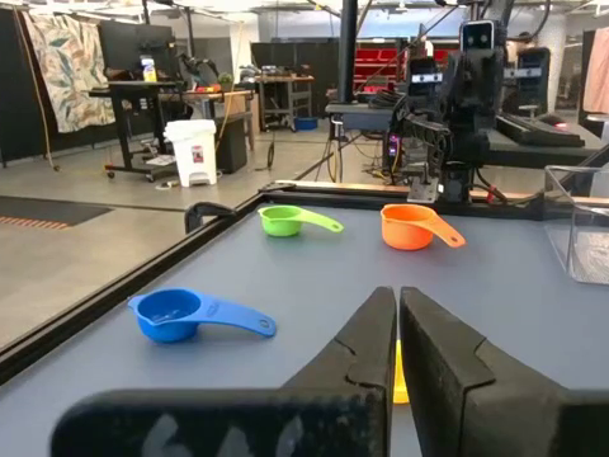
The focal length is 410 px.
the white bin located at (192,133) ↔ the orange cup located at (405,234) distance (centimeters)	375.8
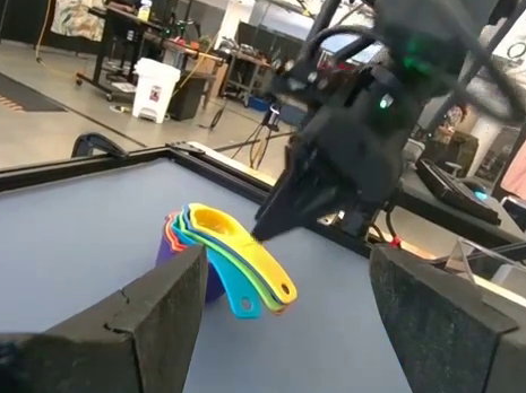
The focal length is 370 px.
the purple cup located at (164,247) ↔ the white bin located at (158,77) distance (centimeters)	382.3
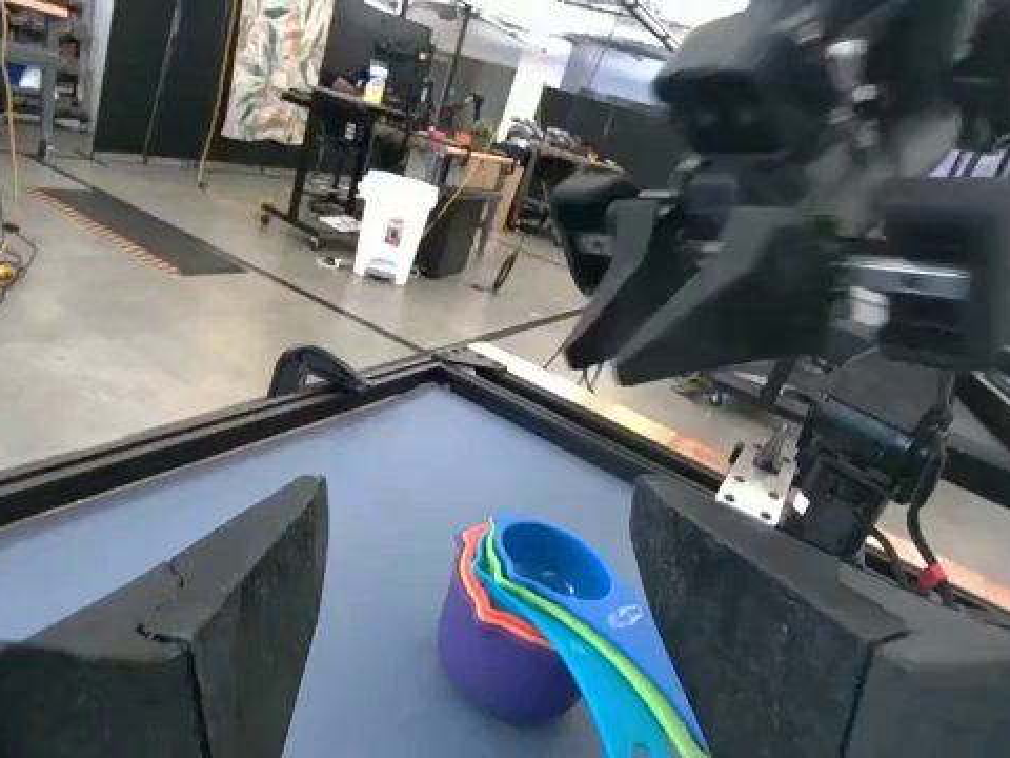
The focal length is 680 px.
the purple cup located at (510,674) ↔ the white bin located at (398,196) distance (centimeters)	385.7
